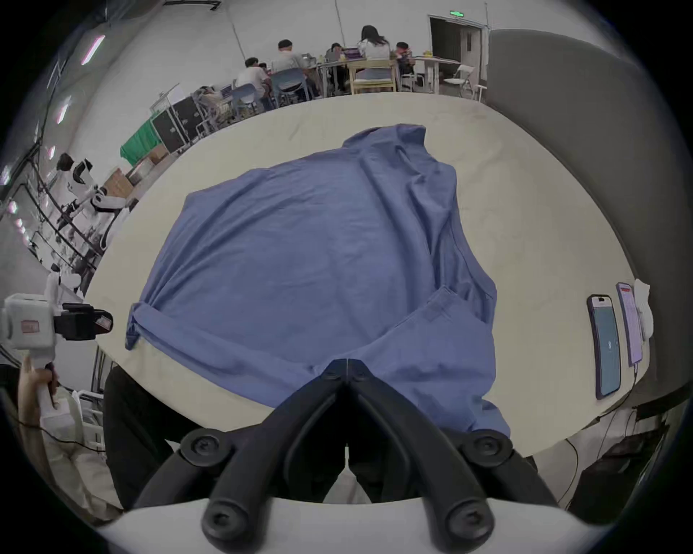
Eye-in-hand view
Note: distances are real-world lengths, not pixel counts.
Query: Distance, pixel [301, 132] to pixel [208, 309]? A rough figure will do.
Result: 612 millimeters.
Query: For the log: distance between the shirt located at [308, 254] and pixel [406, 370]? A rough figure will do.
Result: 195 millimeters.
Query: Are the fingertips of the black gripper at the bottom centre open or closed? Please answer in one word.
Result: Closed
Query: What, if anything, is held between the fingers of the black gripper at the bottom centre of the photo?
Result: Nothing is visibly held between the gripper's fingers.
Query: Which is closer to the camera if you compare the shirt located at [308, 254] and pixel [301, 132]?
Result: The shirt located at [308, 254].
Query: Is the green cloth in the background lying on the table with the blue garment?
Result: No, the green cloth is in the background, away from that table.
